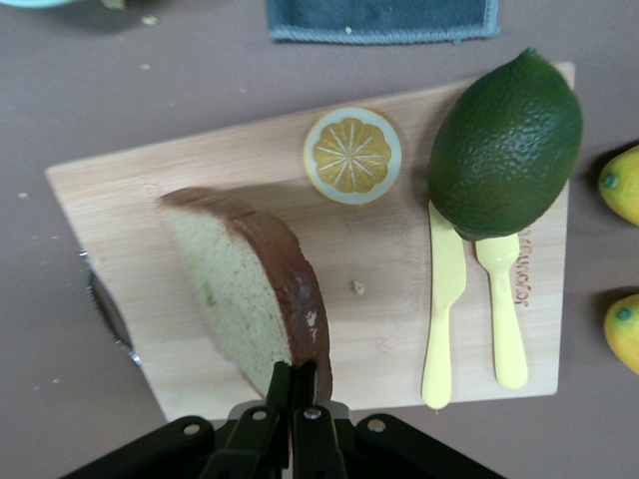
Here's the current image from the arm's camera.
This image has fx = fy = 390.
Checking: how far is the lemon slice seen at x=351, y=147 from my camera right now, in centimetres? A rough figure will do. 23cm.
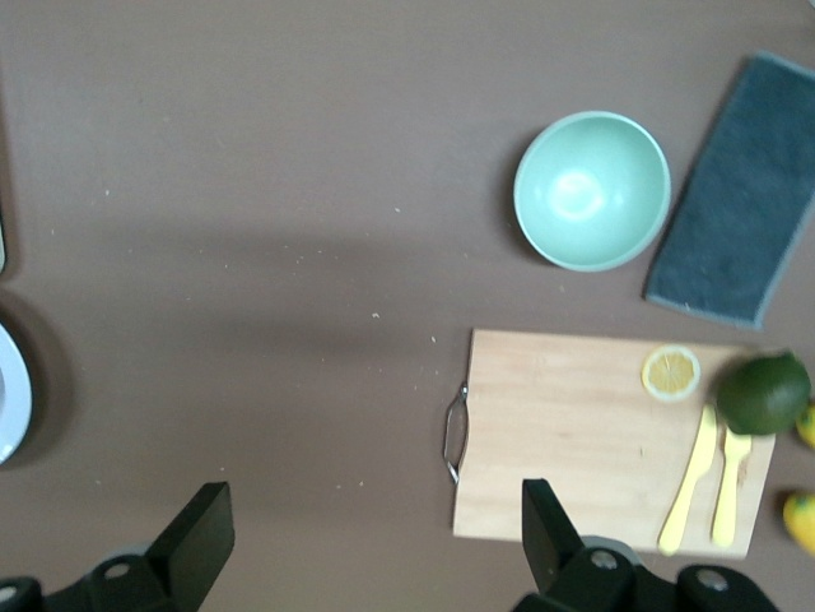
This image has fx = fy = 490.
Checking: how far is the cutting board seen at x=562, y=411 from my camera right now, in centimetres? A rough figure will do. 51cm.
